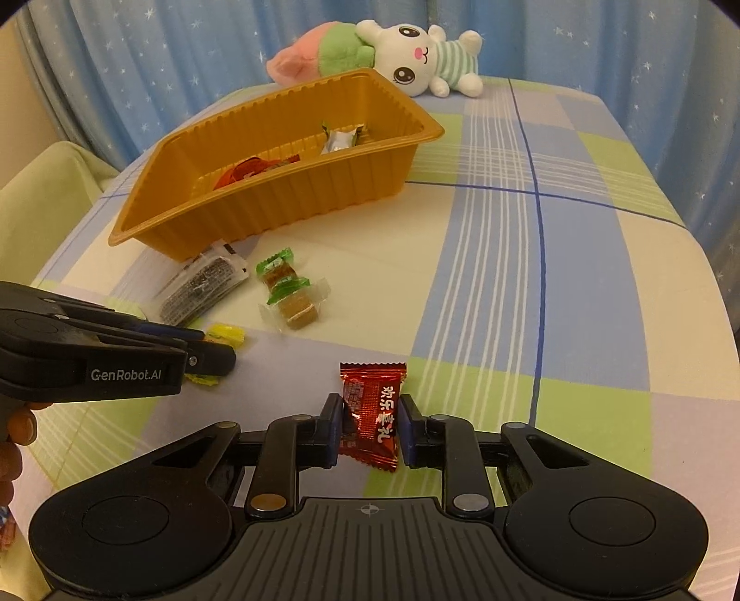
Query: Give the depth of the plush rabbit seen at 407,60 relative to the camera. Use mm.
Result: 380 millimetres.
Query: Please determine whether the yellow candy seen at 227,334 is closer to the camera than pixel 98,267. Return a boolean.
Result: True
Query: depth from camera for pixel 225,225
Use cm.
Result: 25.4 centimetres.
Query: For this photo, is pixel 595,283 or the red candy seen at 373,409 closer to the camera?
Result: The red candy seen at 373,409.
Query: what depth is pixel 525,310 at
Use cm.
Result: 19.8 centimetres.
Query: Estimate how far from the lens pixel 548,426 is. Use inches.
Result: 6.1 inches.
